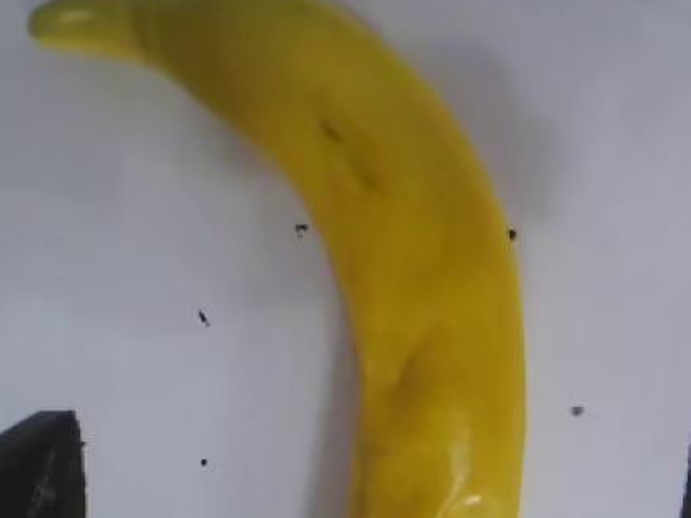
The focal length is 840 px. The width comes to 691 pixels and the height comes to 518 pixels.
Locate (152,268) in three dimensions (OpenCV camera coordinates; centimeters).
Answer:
(-4.3, 0.2, 18.9)

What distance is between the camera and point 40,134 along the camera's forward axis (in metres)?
0.187

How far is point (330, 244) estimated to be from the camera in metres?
0.163

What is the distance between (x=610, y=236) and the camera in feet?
0.628

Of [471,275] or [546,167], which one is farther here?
[546,167]

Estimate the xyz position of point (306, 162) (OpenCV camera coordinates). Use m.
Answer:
(-0.007, -0.018, 0.159)

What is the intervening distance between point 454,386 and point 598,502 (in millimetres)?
61

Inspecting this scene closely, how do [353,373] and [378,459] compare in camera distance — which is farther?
[353,373]

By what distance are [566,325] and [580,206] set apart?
1.09 inches

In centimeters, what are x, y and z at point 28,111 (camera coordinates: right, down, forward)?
(-6.8, -3.2, 18.7)

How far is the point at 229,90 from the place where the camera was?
162 millimetres

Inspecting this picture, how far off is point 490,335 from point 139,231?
81mm

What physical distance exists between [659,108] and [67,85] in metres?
0.133

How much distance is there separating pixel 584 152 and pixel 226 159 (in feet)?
0.267

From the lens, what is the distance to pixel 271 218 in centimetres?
18.9

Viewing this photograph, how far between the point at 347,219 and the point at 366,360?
0.091 ft

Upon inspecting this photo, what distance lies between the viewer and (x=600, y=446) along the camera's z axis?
193 mm

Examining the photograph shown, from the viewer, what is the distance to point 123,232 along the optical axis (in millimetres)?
188

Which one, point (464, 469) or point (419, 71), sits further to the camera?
point (419, 71)

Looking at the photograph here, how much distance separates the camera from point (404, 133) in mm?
158

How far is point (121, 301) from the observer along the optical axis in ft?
0.620
